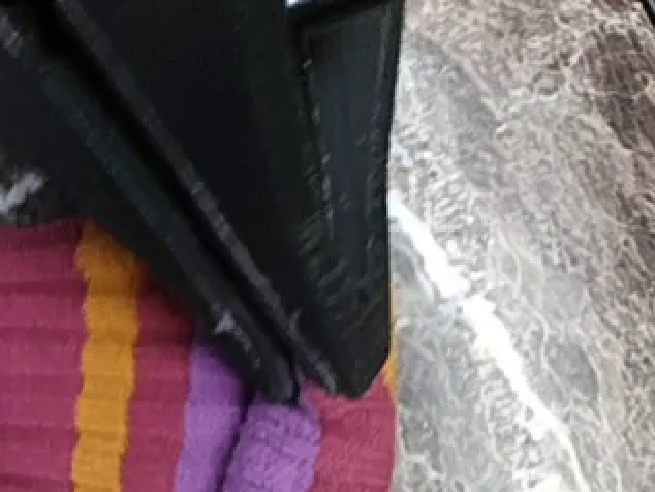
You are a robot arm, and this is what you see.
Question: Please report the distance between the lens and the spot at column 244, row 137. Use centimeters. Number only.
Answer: 8.0

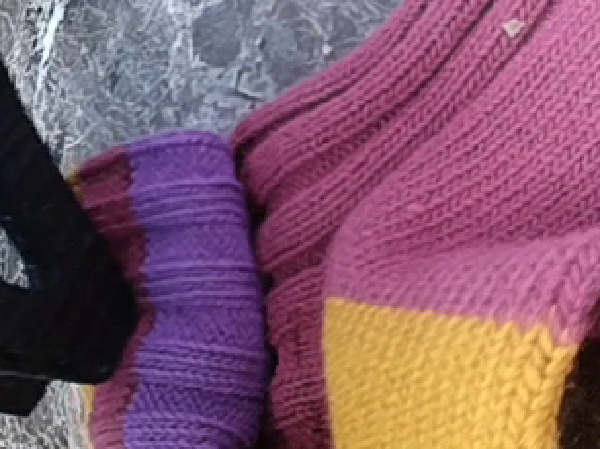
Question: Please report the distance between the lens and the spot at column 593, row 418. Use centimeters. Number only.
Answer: 7.0

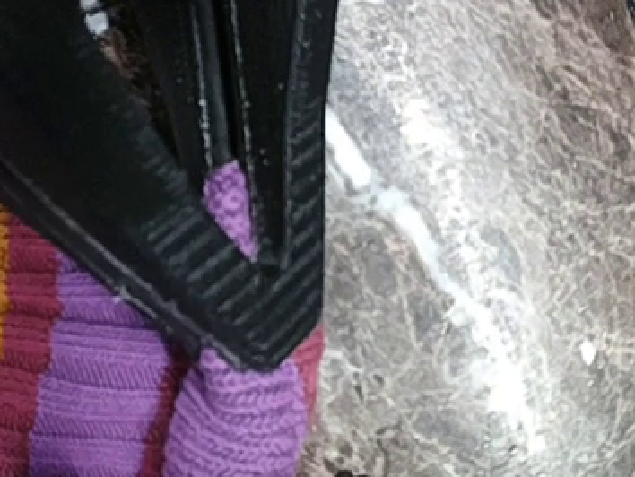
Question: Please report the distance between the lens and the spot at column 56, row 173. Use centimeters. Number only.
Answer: 5.6

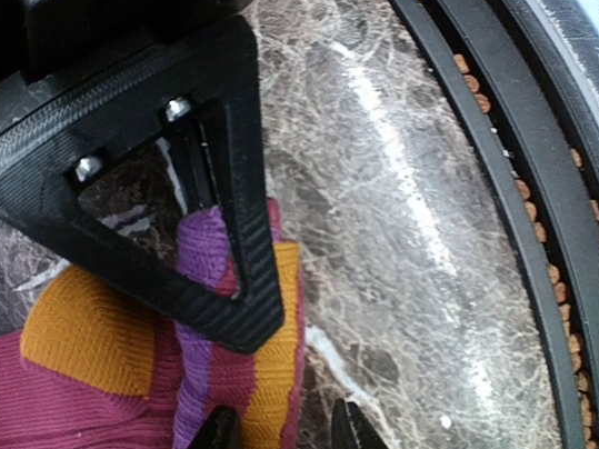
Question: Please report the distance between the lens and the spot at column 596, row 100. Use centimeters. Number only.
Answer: 11.4

